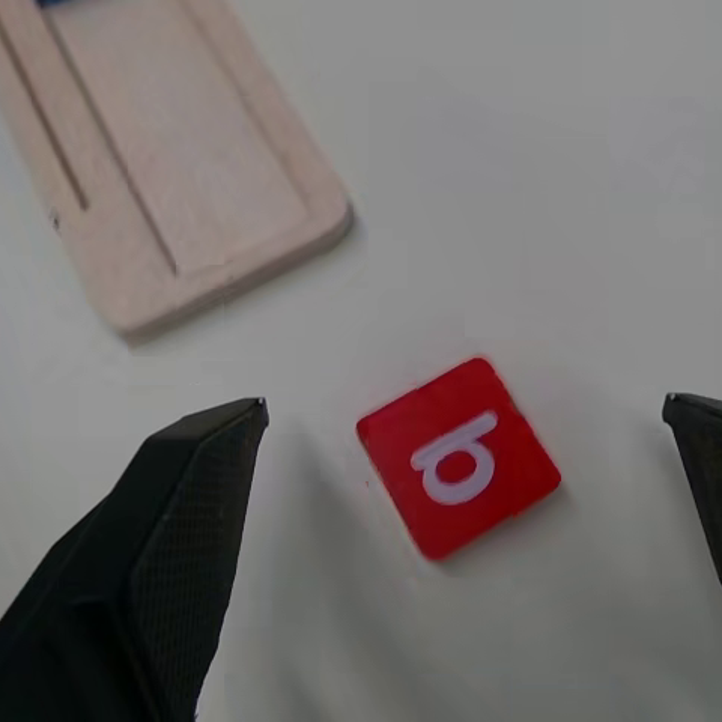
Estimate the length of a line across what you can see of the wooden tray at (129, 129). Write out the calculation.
Actual size ≈ 6.2 cm
Opposite edges: (33, 177), (262, 66)
Size in pixels = √((262 - 33)² + (177 - 66)²) = 254 px
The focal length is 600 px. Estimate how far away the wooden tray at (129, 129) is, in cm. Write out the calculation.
Distance = focal length · actual size / size in pixels = 600 · 6.2 / 254 = 14.6 cm
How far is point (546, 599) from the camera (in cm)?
11.0
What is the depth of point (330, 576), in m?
0.112
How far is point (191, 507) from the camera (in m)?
0.070
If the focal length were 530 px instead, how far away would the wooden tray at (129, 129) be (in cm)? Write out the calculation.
Distance = focal length · actual size / size in pixels = 530 · 6.2 / 254 = 12.9 cm
